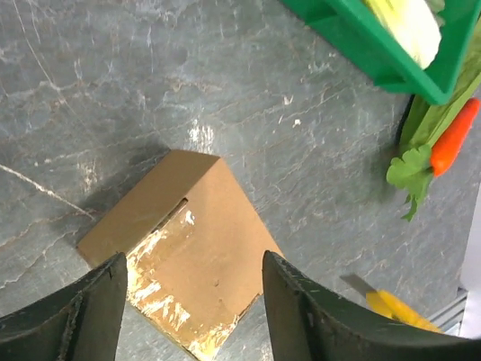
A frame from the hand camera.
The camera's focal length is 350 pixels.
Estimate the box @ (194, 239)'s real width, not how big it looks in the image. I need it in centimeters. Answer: Something like 12.2 centimeters.
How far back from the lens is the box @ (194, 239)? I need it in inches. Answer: About 8.8 inches.
